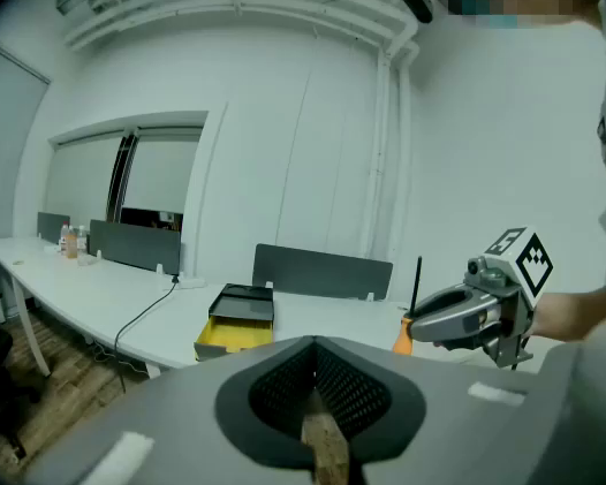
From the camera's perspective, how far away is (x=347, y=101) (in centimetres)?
101.9

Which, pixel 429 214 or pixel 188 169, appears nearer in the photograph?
pixel 429 214

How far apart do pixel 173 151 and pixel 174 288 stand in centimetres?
102.6

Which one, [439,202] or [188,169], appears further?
[188,169]

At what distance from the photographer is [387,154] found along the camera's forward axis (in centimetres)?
104.6

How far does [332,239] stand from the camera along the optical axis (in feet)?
3.435

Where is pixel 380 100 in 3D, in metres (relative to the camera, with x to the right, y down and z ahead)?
(0.537, -1.020, 0.978)

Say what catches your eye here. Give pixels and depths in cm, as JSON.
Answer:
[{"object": "container", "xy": [236, 313], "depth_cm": 49.9}]

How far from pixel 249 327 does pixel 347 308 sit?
0.498 m

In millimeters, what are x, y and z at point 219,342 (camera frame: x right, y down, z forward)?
(-237, 278, 421)

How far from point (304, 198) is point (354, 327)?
0.740m

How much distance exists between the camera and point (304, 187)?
1.013m

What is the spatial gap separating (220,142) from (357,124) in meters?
0.898

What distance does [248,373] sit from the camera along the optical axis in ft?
0.177

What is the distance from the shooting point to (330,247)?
1.047 metres

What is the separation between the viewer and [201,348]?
13.31 inches

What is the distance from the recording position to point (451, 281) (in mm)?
740
